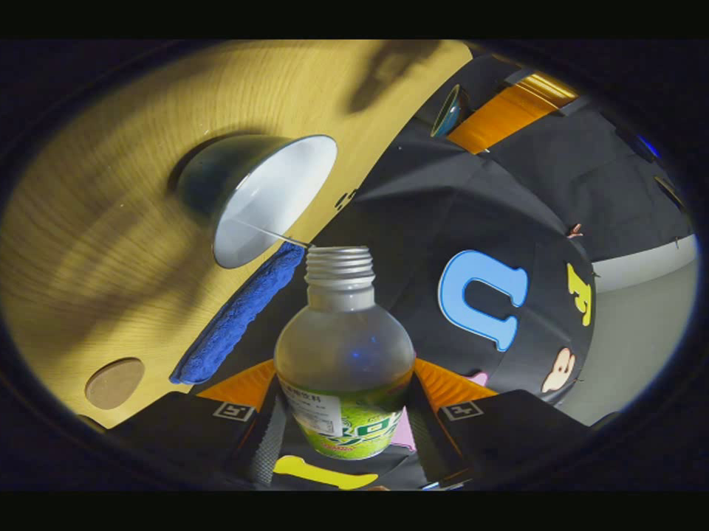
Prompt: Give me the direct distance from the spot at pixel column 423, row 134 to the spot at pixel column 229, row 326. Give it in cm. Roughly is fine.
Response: 76 centimetres.

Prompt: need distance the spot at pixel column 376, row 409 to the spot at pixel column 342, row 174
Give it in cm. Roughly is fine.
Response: 39 centimetres.

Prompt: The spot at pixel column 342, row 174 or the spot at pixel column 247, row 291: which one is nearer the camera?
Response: The spot at pixel column 247, row 291.

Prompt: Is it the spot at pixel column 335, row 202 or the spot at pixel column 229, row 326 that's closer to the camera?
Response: The spot at pixel column 229, row 326.

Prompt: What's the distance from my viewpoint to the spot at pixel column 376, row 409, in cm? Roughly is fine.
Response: 8 centimetres.

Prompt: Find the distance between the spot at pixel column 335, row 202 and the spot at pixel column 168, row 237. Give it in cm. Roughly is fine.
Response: 42 centimetres.

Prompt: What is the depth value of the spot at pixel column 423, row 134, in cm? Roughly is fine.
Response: 56 centimetres.

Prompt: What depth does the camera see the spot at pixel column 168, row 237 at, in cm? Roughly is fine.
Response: 10 centimetres.

